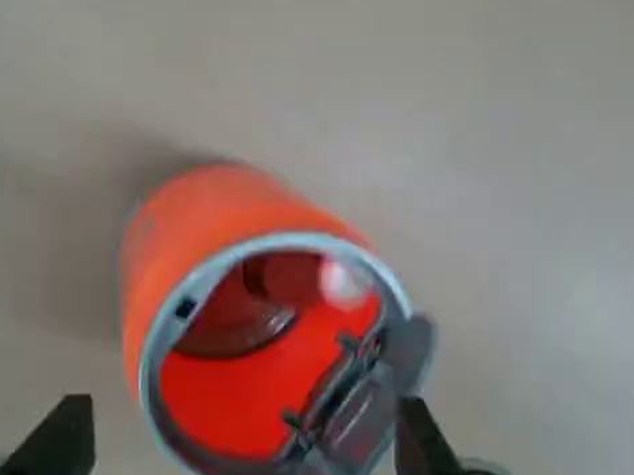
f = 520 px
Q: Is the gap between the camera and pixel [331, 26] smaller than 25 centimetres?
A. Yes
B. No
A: B
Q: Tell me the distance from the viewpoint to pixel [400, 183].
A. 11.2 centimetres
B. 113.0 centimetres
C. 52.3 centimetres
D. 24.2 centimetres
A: C
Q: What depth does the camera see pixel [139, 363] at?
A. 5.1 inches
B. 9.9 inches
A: B
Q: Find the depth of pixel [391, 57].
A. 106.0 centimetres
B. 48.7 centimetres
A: B
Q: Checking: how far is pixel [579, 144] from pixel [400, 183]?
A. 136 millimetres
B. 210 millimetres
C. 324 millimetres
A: B
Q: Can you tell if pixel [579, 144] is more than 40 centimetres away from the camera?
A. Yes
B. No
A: A
